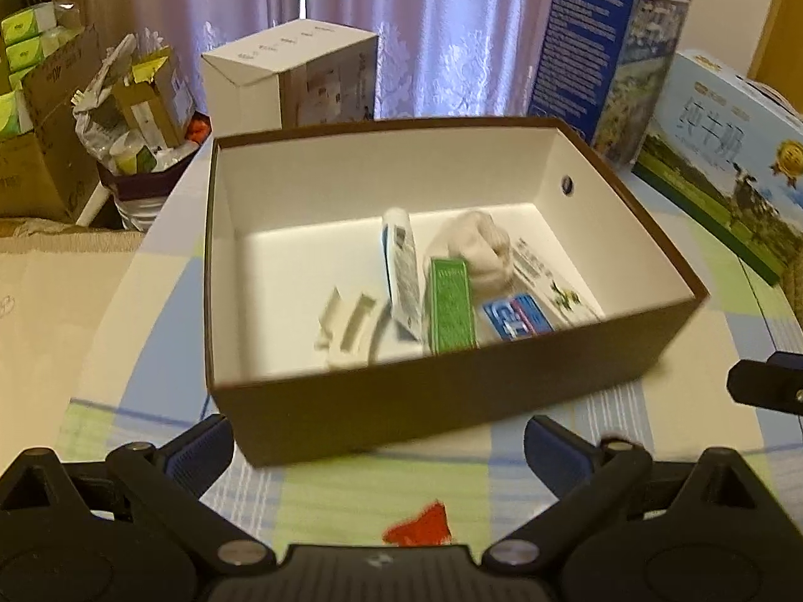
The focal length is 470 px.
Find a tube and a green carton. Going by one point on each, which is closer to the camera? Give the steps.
Tube: pixel (402, 268), depth ≈ 39.4 cm
Green carton: pixel (451, 305), depth ≈ 33.6 cm
Compare the depths: 33.6 < 39.4
Closer: green carton
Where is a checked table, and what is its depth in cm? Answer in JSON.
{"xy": [704, 411], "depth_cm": 34.6}
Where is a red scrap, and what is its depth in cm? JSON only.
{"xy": [420, 526], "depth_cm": 27.4}
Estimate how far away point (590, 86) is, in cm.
41.1
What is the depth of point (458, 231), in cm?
37.3
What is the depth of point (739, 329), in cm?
40.9
